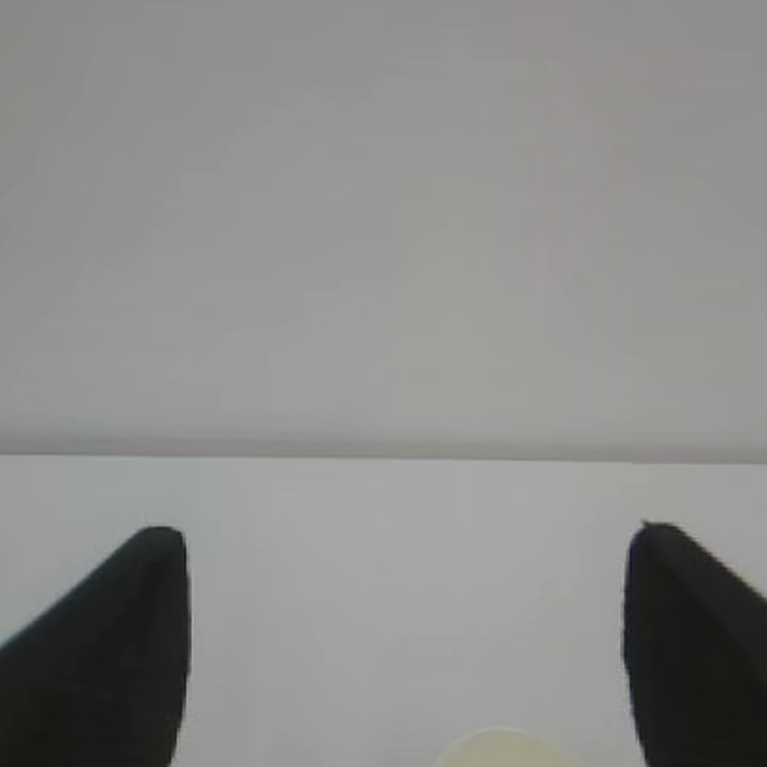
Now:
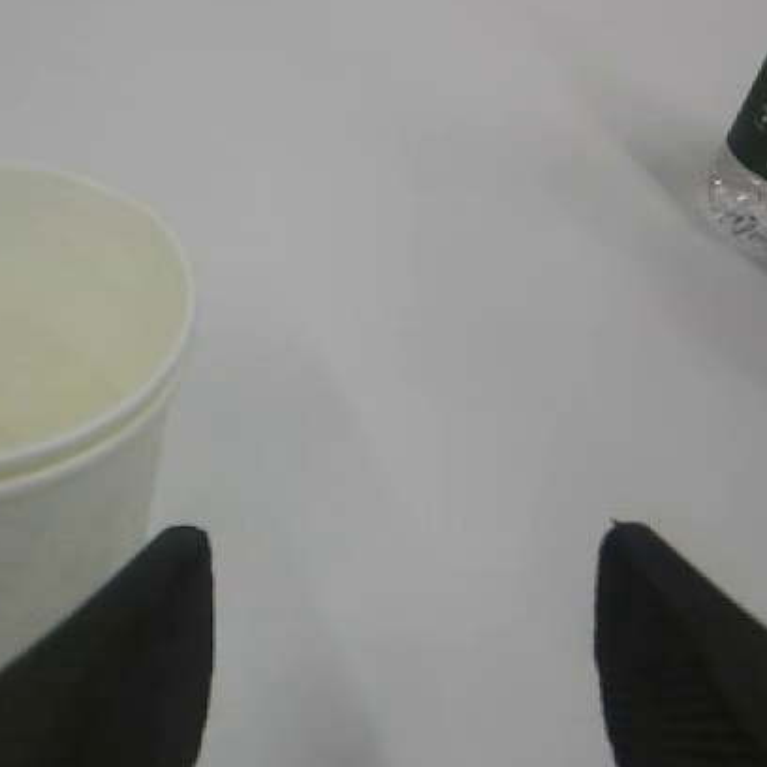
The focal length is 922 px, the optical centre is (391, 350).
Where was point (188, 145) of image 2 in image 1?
[571, 636]
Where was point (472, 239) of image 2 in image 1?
hidden
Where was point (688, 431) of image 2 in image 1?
out of view
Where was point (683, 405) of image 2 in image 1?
out of view
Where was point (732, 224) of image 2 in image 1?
out of view
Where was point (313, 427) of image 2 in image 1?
out of view
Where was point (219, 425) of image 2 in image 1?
out of view
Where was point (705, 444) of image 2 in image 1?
out of view
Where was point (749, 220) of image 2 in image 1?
out of view
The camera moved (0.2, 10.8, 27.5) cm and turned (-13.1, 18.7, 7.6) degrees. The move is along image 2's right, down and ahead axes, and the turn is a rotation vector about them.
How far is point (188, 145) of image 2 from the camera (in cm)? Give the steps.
In image 1: (571, 636)
Lens distortion: small
With the camera's turn undone = (571, 636) rotated by (13.1, -18.7, -7.6) degrees = (286, 408)
Shift in y = 408 - 145 = 263 px
Pixels from centre = 408 - 350 = 58 px
Depth = (focal length × move down - pixels from centre × move ahead) / shift = (922 × 10.8 - 58 × 27.5) / 263 = (9957.6 - 1595) / 263 = 8362.6 / 263 = 31.8 cm
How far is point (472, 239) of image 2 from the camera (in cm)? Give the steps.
In image 1: hidden, so can't triangulate
Depth ≈ 31.0 cm
